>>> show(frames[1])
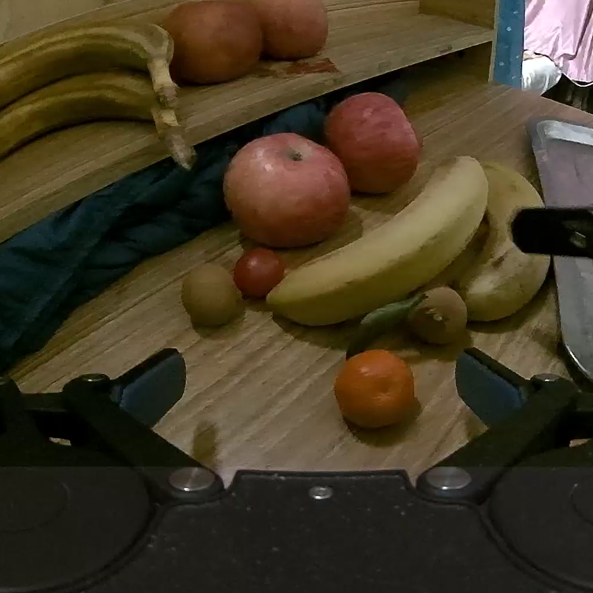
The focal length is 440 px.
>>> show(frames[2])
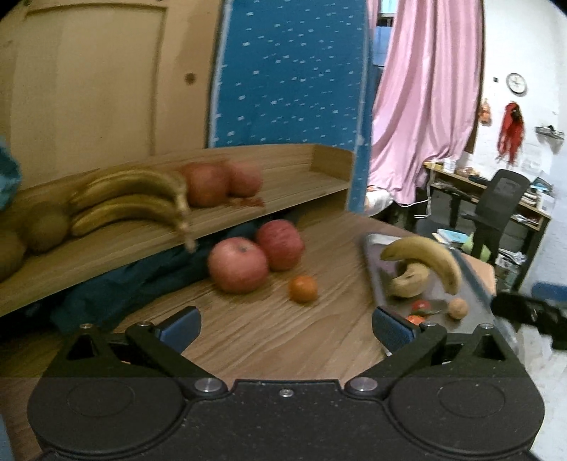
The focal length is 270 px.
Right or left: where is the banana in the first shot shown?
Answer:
Right
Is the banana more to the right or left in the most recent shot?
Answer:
Right
